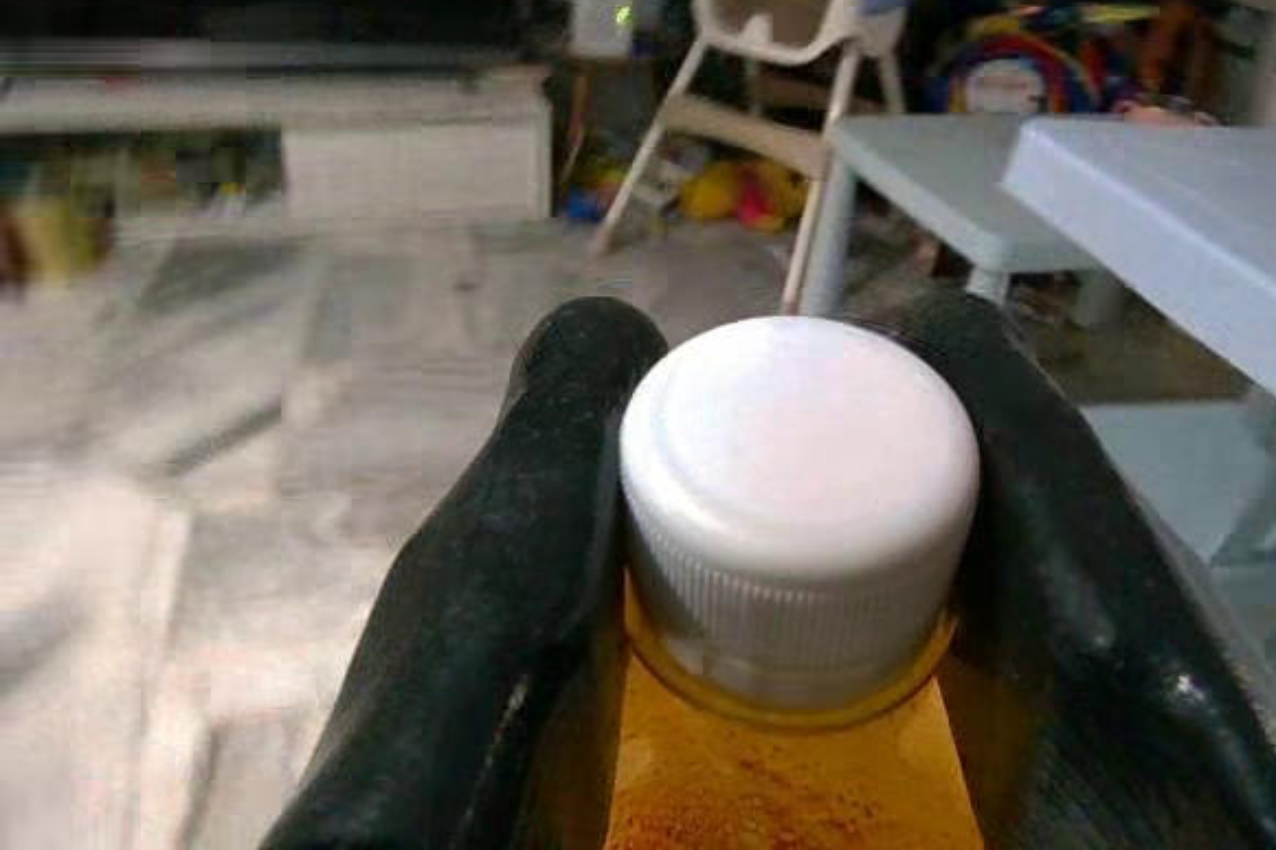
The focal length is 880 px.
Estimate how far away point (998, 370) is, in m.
0.075
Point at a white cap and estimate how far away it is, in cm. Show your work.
Pixel: (798, 455)
Endpoints: (800, 317), (800, 708)
Apparent size = 708 - 317 = 391 px
Real size: about 3.1 cm
Depth = focal length * real size / apparent size = 880 * 3.1 / 391 = 7.0 cm
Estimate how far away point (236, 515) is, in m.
1.218
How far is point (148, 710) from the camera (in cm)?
96.6
